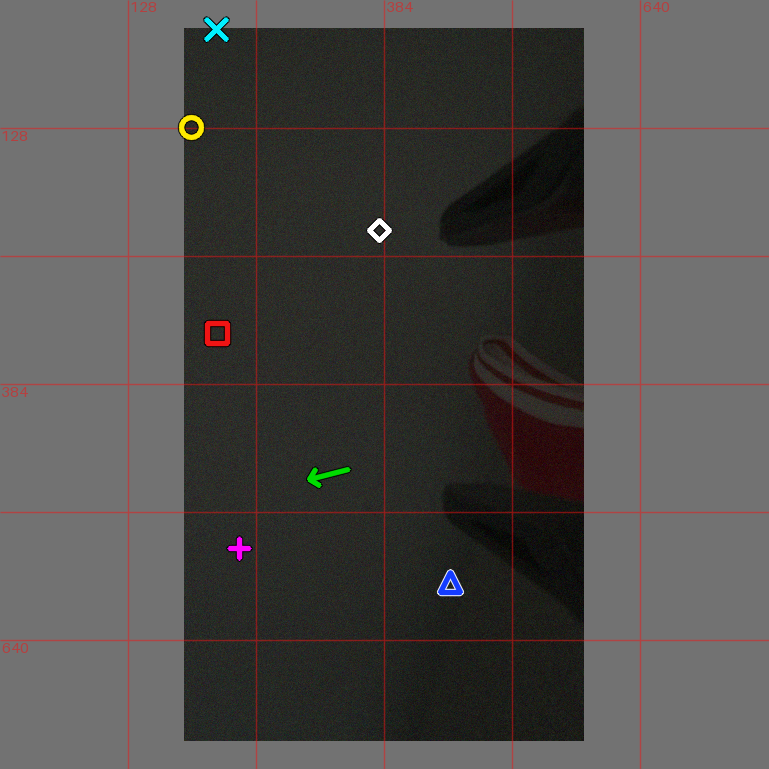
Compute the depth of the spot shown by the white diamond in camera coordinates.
17.3 inches.
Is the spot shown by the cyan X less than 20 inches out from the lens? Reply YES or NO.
YES.
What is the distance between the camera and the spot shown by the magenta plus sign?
15.9 inches.
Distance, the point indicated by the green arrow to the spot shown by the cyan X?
11.7 inches.
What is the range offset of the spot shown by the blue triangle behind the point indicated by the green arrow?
3.5 inches.
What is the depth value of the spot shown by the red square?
14.9 inches.
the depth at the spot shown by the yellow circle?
13.9 inches.
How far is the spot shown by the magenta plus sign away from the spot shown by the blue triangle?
7.9 inches.
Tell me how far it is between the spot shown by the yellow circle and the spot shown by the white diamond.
5.8 inches.
